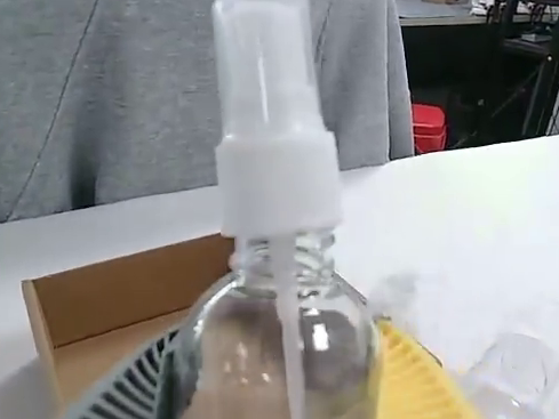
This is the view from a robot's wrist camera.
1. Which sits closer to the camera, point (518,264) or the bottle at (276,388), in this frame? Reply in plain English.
It's the bottle at (276,388).
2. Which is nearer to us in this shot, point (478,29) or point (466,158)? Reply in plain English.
Point (466,158) is closest.
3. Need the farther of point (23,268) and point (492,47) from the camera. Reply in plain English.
Farther: point (492,47)
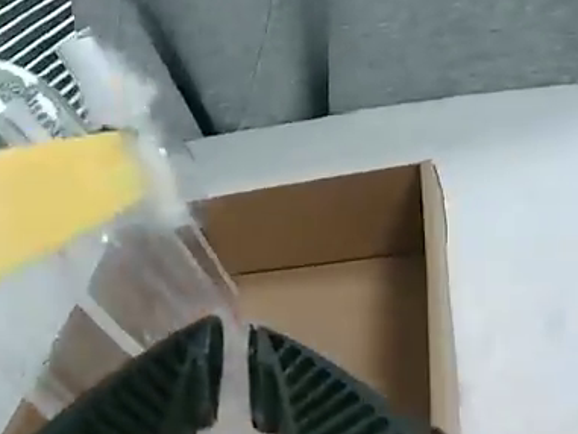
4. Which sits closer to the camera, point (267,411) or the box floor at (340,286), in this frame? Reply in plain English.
It's point (267,411).
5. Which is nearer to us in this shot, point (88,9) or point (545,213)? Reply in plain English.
Point (545,213) is closest.
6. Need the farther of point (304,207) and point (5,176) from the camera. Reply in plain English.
Farther: point (304,207)
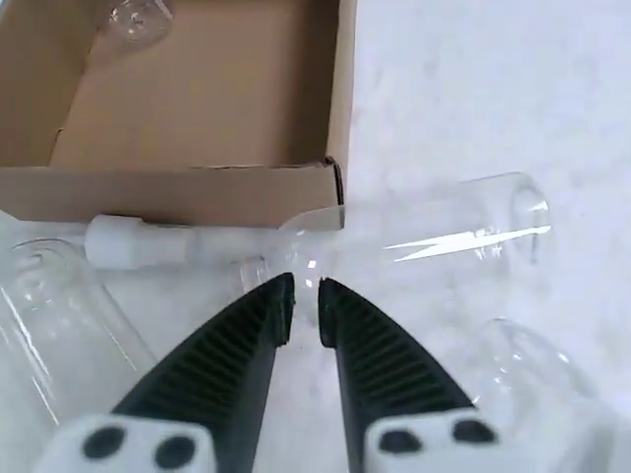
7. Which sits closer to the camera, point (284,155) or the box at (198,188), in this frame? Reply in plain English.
It's the box at (198,188).
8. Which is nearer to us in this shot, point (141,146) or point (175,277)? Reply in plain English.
Point (175,277) is closest.
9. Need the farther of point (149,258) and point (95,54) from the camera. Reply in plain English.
Farther: point (95,54)
